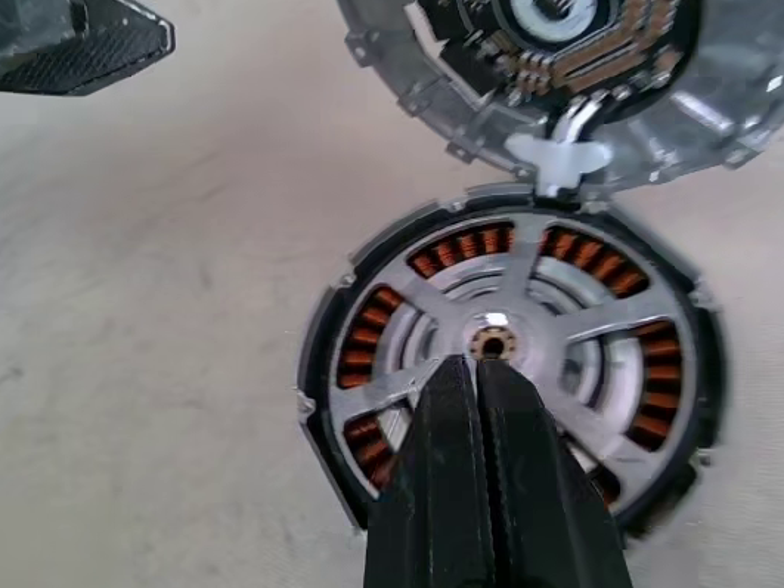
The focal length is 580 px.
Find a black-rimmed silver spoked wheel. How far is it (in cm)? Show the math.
Location: (544, 290)
Edges: (326, 343), (698, 372)
Size in pixels = sqrt((698 - 326)^2 + (372 - 343)^2) = 373 px
True size: about 7.9 cm
Depth = focal length * true size / size in pixels = 580 * 7.9 / 373 = 12.3 cm
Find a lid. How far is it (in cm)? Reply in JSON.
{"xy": [702, 37], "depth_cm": 9.2}
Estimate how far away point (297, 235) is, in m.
0.191
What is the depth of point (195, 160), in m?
0.226
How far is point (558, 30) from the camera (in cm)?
10.7
